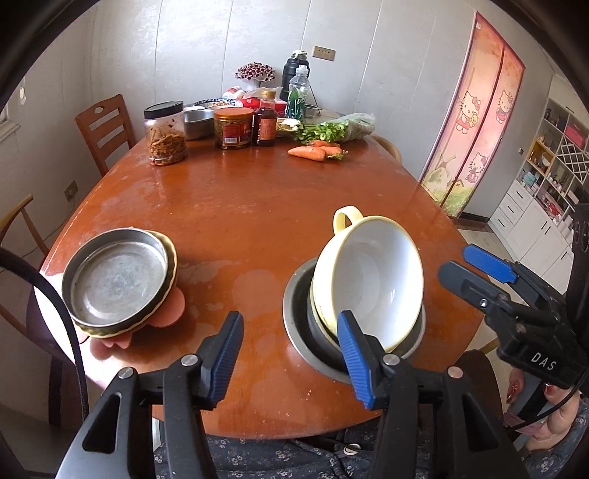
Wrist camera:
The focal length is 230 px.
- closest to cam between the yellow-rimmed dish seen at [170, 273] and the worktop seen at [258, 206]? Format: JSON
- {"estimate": "yellow-rimmed dish"}
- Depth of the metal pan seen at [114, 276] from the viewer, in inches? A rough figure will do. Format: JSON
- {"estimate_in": 8}
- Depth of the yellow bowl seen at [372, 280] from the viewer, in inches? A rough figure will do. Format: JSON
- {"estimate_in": 9}
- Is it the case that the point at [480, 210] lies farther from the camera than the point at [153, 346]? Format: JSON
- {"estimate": true}
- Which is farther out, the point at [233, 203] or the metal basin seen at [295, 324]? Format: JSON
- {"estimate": "point at [233, 203]"}
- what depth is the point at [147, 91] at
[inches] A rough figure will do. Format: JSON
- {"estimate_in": 32}
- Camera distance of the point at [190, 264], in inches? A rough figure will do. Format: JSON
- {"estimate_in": 10}
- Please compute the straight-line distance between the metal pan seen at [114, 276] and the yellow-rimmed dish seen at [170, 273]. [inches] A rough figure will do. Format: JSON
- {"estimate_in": 3}
